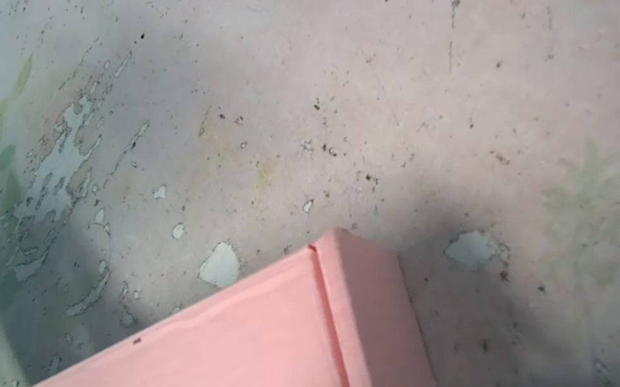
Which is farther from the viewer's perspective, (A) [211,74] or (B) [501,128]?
(A) [211,74]

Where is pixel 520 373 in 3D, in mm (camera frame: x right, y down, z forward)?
(55, 44, 105)

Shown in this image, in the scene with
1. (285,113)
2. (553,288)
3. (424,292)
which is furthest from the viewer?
(285,113)

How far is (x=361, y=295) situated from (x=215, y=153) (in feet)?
0.377

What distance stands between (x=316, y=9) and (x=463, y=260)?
110mm

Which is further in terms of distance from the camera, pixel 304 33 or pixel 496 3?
pixel 304 33

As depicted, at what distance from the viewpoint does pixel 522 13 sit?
127 millimetres

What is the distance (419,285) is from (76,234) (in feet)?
0.655

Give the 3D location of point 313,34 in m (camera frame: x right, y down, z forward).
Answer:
(0.003, -0.057, 0.175)

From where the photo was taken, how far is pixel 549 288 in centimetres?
10.6

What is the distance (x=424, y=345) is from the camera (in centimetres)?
12.2

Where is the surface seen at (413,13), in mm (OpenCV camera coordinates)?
(36, -56, 149)

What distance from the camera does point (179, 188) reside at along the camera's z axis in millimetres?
205

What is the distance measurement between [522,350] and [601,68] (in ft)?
0.239

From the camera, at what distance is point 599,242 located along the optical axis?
0.101 meters

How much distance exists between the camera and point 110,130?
0.816 ft

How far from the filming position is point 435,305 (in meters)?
0.122

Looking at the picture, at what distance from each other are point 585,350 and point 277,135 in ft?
0.408

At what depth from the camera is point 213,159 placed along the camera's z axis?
195 mm

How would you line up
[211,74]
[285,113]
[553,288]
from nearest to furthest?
1. [553,288]
2. [285,113]
3. [211,74]

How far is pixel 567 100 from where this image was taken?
0.114 metres

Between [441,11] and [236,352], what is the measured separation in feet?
0.382
